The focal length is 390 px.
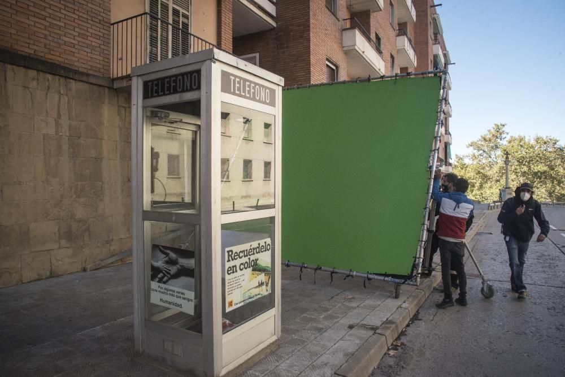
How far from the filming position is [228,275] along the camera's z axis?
3344 mm

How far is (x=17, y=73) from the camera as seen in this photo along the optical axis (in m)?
5.97

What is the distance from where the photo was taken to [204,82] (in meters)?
3.03

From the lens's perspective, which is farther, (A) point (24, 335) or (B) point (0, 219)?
(B) point (0, 219)

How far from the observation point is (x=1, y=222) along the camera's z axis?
227 inches

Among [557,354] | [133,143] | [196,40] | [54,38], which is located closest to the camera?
[133,143]

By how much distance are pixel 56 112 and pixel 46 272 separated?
264 cm

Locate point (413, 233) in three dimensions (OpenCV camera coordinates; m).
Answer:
(1.86, 0.64, 5.48)

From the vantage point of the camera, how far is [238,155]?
3.58 metres

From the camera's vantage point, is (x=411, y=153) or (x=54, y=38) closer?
(x=411, y=153)

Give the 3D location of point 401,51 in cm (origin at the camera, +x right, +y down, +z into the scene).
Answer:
(703, -812, 2292)

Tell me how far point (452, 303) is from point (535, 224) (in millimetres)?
15416

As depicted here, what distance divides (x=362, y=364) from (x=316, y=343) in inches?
21.3

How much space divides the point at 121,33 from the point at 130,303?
563cm

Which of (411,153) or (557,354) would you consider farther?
(411,153)

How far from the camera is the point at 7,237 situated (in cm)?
585

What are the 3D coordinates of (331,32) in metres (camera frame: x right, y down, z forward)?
(1.83, -5.76, 14.33)

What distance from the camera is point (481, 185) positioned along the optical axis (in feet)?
173

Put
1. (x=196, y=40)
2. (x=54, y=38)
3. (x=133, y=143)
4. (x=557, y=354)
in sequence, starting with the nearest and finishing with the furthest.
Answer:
1. (x=133, y=143)
2. (x=557, y=354)
3. (x=54, y=38)
4. (x=196, y=40)

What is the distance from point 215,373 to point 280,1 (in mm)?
12622

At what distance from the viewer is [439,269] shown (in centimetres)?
772

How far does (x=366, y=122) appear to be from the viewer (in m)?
5.88

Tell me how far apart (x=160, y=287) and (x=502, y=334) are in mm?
3930
